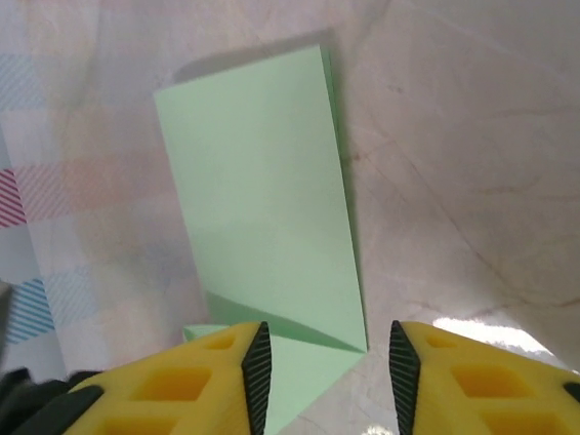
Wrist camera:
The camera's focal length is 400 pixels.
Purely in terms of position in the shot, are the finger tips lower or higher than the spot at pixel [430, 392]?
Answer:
higher
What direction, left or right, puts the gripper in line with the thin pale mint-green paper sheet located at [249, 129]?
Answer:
left
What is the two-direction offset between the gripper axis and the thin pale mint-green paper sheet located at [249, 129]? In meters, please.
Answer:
left 0.030; up 0.025
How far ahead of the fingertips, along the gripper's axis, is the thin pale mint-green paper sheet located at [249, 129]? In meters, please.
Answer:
0.080
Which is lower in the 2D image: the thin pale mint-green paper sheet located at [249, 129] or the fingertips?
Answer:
the fingertips
